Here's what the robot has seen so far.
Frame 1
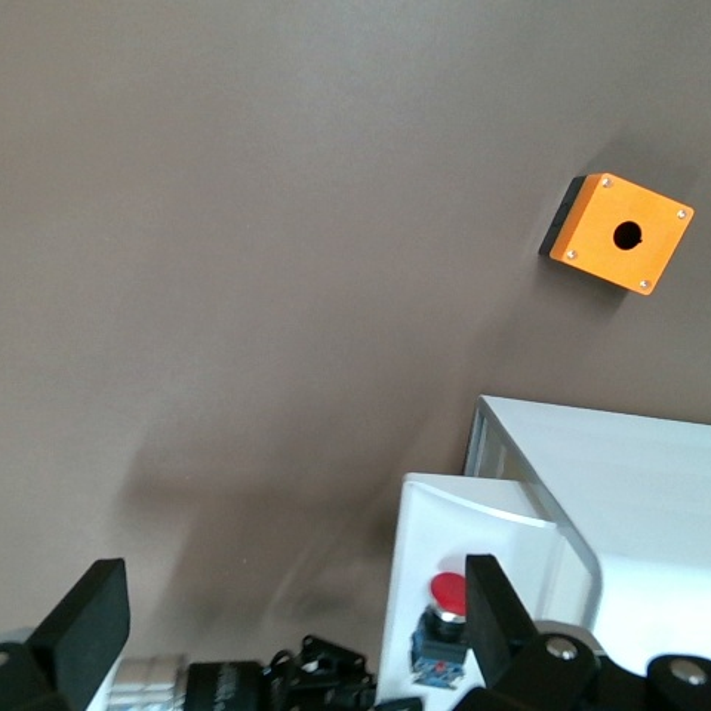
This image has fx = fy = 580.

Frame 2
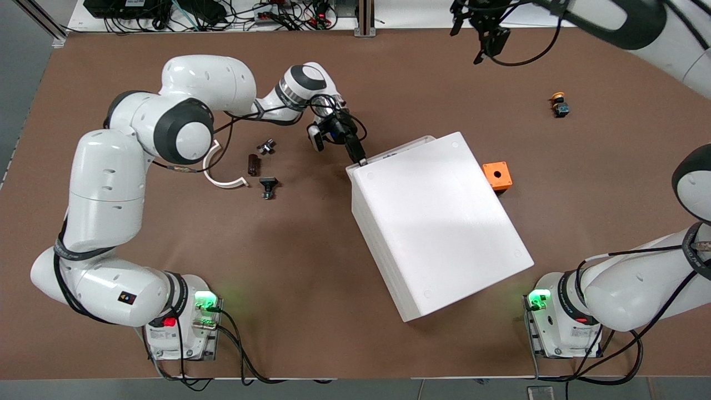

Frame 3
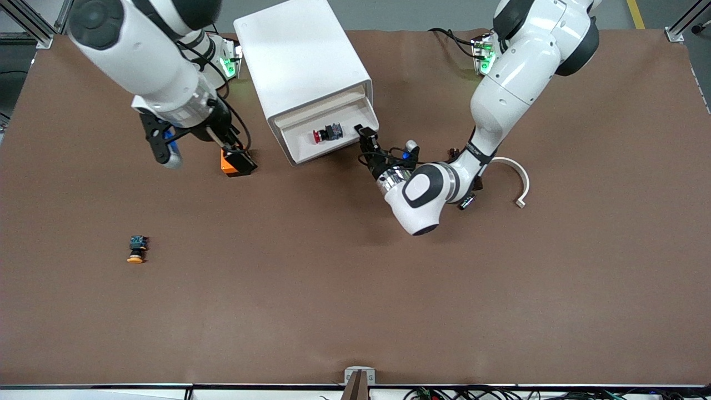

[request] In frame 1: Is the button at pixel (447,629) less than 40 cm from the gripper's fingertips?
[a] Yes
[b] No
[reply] a
